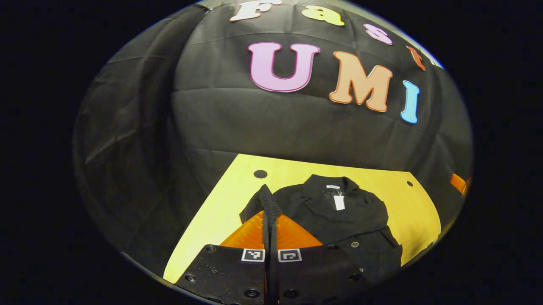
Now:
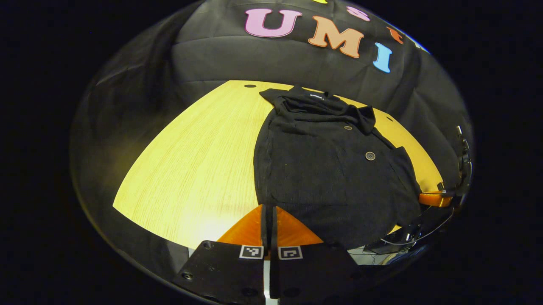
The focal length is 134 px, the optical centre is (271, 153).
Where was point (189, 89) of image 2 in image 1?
[198, 158]
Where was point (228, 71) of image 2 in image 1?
[237, 142]
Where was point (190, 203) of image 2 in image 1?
out of view
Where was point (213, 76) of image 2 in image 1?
[221, 144]
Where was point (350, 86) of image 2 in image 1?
[374, 151]
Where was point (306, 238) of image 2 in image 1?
on the gripper
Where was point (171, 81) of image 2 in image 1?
[177, 142]
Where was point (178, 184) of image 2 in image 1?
out of view
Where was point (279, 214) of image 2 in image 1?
on the gripper
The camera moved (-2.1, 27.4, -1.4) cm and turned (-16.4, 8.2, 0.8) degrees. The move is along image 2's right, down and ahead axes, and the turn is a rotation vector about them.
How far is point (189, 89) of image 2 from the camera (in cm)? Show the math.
In image 1: (198, 158)
Lens distortion: too large to triangulate
Estimated depth ~ 61.0 cm
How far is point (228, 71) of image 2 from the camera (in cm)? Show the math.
In image 1: (237, 142)
Lens distortion: too large to triangulate
Estimated depth ~ 58.3 cm
